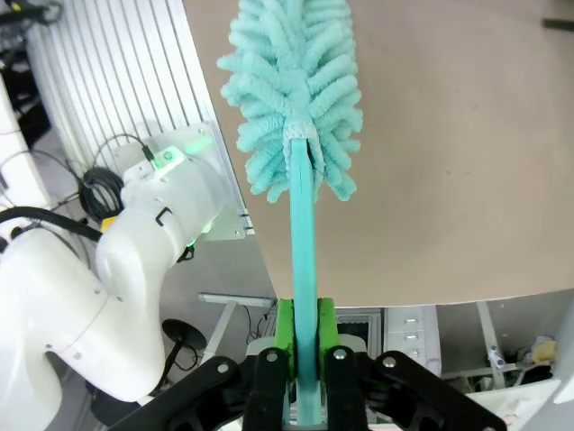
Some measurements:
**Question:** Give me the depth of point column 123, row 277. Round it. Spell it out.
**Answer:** thirty-eight centimetres

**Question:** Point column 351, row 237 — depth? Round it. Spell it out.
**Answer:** forty-three centimetres

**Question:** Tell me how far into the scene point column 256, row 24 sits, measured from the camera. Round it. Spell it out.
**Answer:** thirteen centimetres

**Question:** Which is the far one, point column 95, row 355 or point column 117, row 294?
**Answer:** point column 117, row 294

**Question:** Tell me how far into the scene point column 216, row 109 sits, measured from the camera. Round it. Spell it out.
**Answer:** thirty-seven centimetres

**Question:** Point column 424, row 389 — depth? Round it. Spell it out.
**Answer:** eight centimetres

